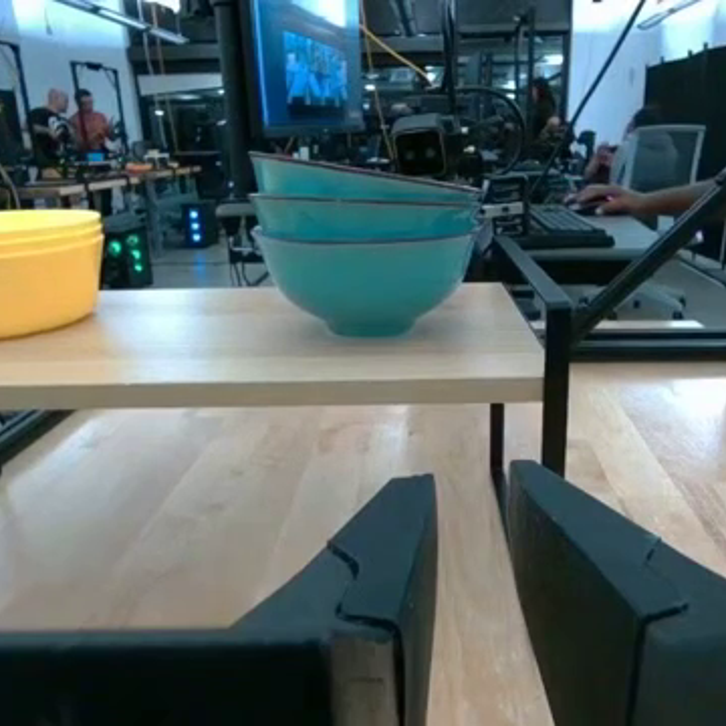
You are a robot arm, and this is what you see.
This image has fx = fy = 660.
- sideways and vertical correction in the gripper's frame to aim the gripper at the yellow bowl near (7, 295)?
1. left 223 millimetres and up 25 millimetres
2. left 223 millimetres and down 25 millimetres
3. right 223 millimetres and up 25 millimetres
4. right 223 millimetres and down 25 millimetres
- 2.
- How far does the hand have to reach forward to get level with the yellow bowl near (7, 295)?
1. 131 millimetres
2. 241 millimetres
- 2.
